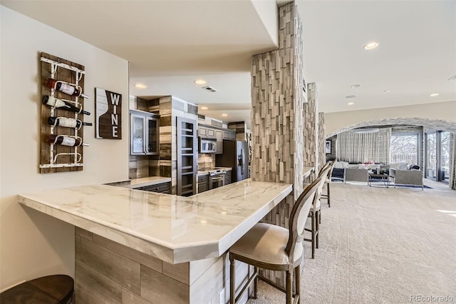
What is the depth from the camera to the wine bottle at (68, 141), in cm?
165.4
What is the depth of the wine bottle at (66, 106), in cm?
162.8
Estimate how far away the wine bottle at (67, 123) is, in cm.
166.6
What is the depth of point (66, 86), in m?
1.650
